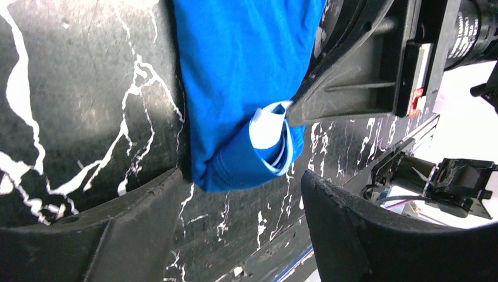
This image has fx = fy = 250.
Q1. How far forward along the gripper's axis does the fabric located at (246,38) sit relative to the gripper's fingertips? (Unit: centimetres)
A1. Roughly 5.4 centimetres.

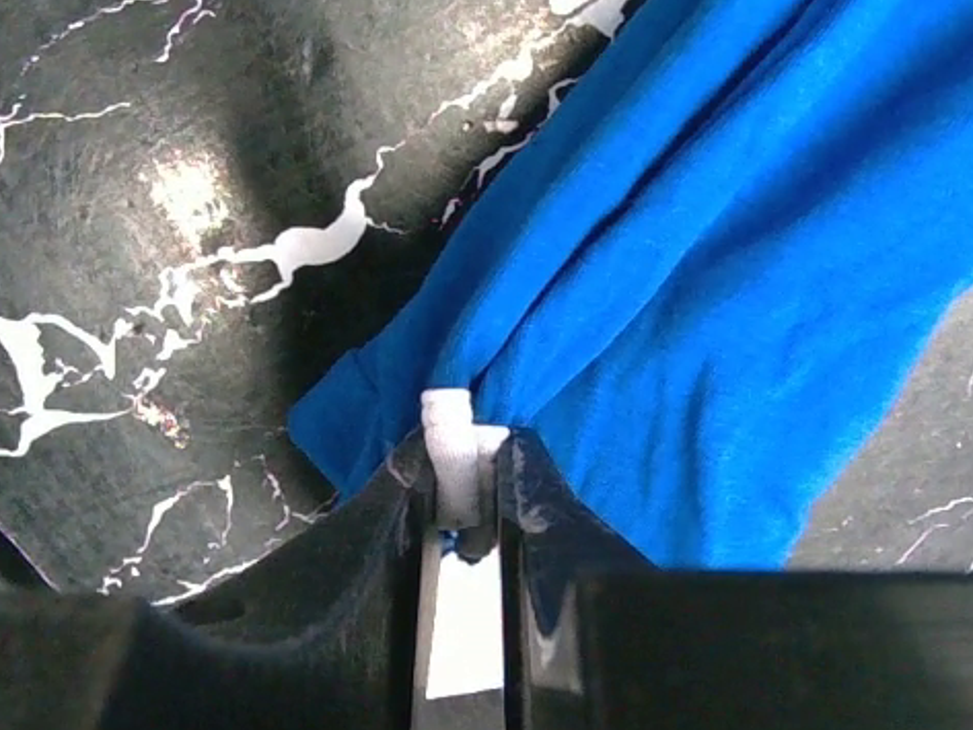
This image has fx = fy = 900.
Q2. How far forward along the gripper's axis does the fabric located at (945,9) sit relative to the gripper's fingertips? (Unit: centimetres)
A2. Roughly 6.2 centimetres.

